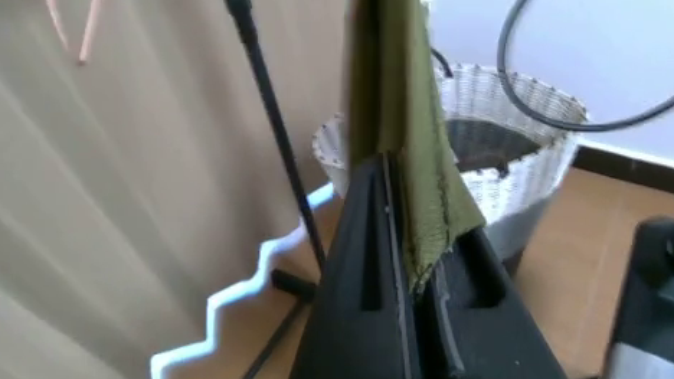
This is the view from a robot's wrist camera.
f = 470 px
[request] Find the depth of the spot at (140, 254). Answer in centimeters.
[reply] 91 centimeters
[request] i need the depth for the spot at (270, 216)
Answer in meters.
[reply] 1.22 meters
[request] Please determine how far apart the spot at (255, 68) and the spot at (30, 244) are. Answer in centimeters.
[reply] 47 centimeters
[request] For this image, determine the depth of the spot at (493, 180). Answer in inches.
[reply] 32 inches
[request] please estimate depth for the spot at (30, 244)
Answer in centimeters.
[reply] 78 centimeters
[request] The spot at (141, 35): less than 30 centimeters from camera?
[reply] no
